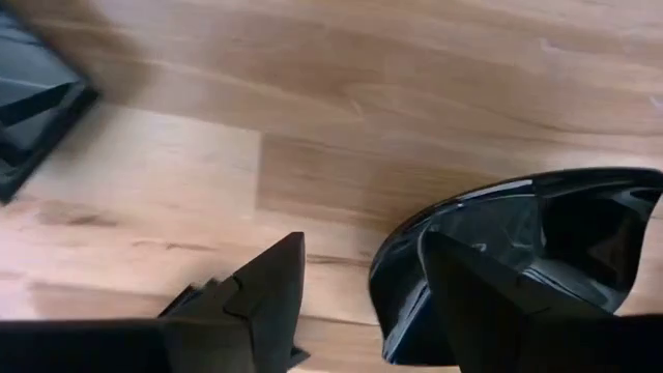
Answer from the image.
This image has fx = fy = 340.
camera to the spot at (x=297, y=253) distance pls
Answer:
9.1cm.
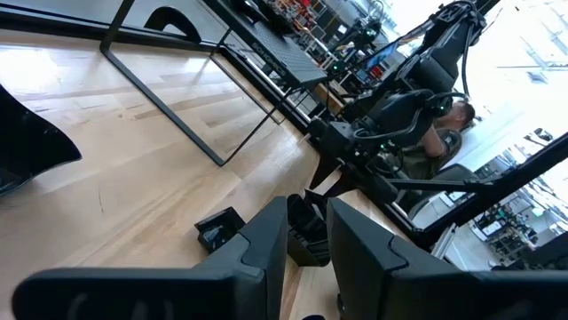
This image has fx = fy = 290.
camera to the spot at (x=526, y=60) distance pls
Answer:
367.5cm.
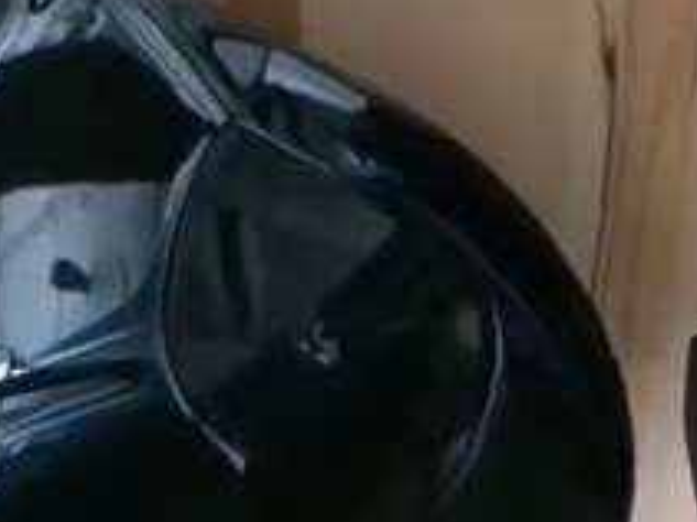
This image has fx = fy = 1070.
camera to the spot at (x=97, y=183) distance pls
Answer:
10.5cm.
